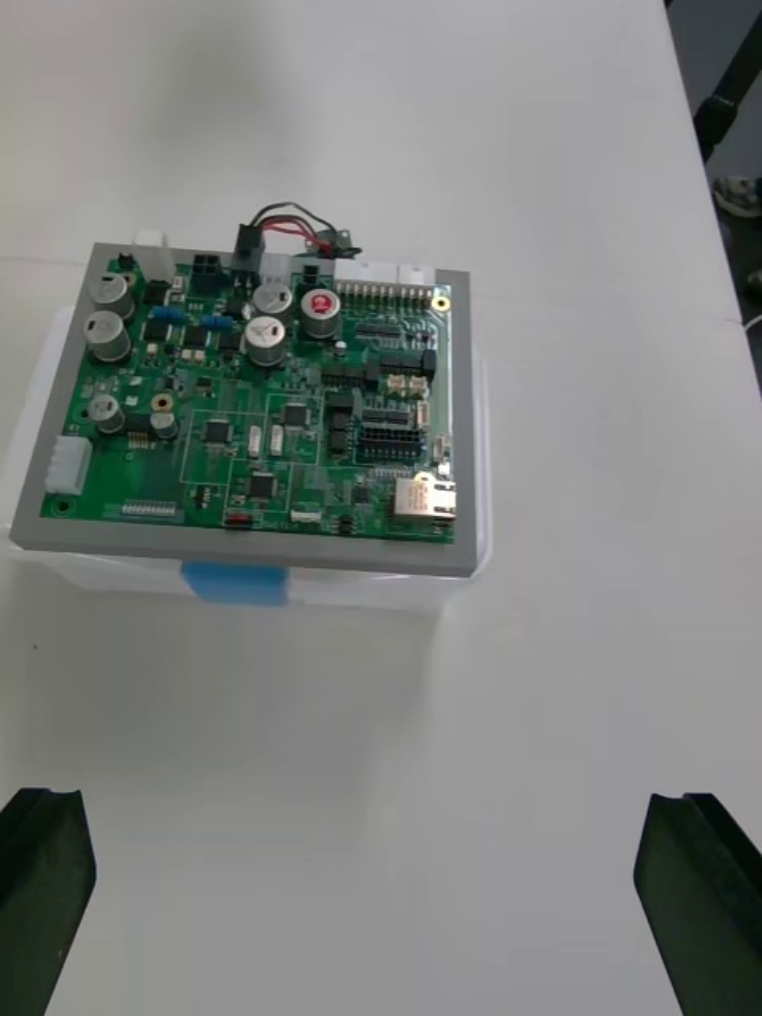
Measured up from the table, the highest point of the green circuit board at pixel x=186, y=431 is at 0.154 meters.
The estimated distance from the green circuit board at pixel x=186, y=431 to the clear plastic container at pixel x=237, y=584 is 0.075 meters.
